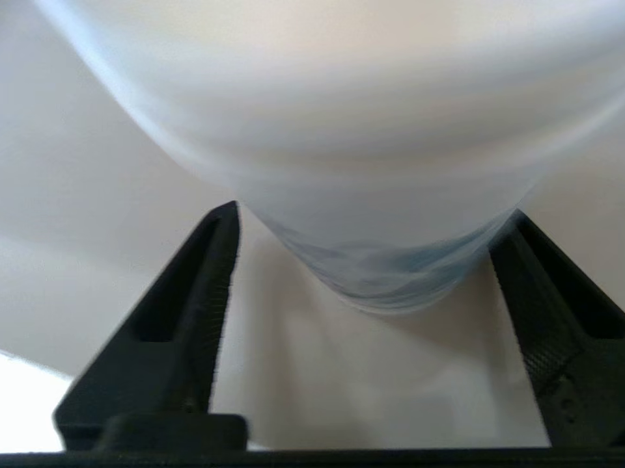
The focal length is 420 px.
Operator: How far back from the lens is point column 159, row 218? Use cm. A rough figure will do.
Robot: 17 cm
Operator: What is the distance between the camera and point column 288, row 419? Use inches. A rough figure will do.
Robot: 5 in
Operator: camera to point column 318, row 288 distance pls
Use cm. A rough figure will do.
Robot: 14 cm
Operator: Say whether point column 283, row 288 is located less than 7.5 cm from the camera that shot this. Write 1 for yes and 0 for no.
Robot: 0
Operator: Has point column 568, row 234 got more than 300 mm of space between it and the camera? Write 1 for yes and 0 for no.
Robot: 0
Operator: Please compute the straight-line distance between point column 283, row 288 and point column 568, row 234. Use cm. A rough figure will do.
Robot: 9 cm
